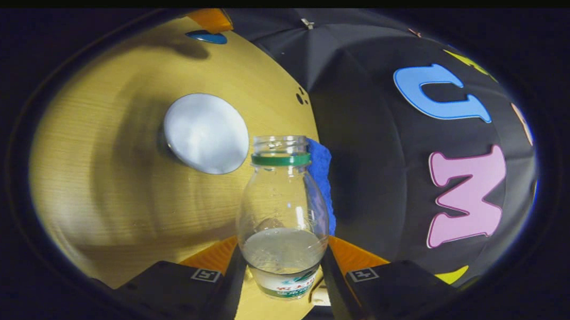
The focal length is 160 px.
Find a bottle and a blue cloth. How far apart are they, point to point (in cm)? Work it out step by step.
Bottle: at (283, 223), depth ≈ 9.3 cm
Blue cloth: at (321, 156), depth ≈ 40.8 cm
Difference across the image ≈ 14.6 cm
Depth difference = 40.8 - 9.3 = 31.5 cm
Total distance = √(difference across the image² + depth difference²) = √(14.6² + 31.5²) = 34.7 cm
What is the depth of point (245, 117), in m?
0.216
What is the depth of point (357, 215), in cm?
46.8
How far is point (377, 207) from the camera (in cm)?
42.5
